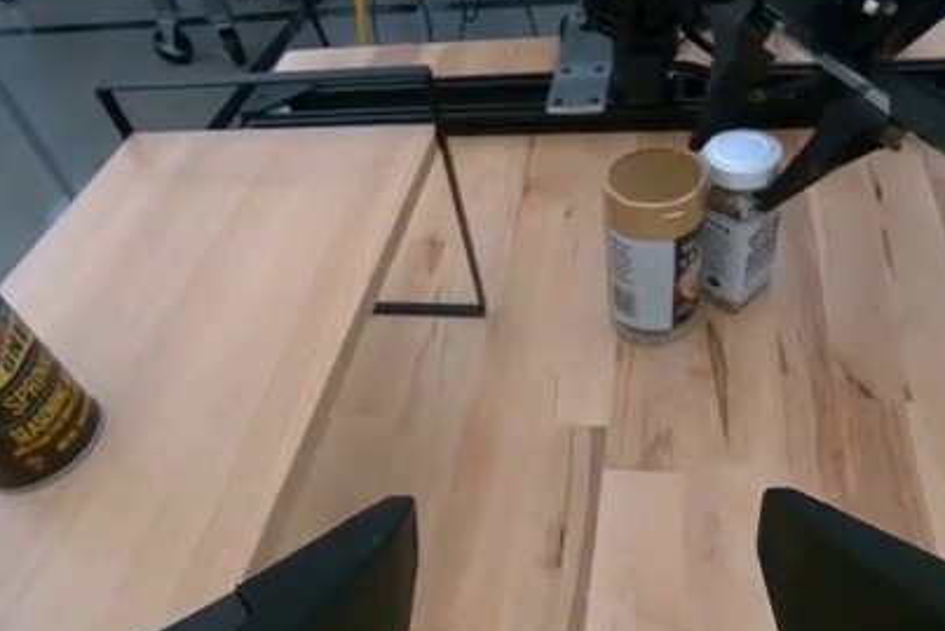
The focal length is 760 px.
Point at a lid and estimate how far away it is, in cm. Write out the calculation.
Pixel: (744, 153)
Edges: (704, 159), (779, 159)
Span in pixels = 779 - 704 = 75 px
True span ≈ 4.2 cm
Depth = focal length * true span / span in pixels = 760 * 4.2 / 75 = 42.6 cm
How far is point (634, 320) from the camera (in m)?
0.48
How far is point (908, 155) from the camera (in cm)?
59.6
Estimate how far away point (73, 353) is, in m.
0.34
